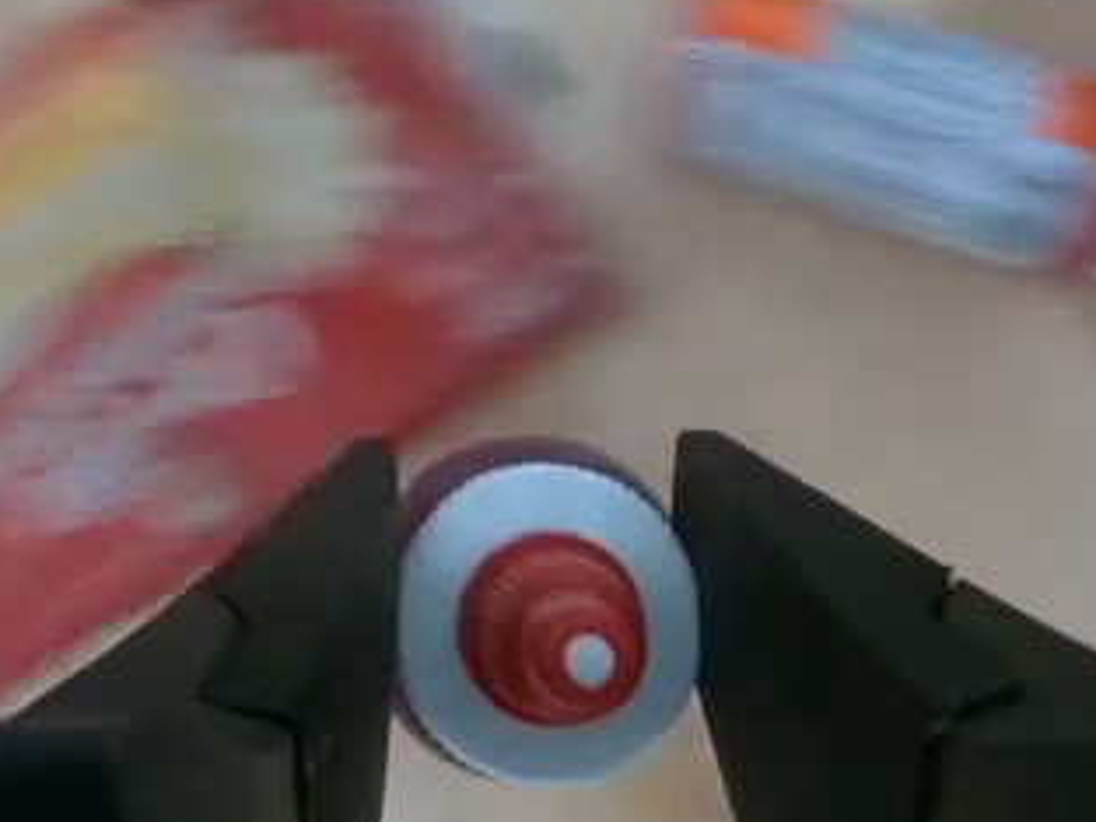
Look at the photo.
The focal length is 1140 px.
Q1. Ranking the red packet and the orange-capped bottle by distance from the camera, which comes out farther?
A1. the red packet

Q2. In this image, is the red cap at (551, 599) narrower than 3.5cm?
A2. yes

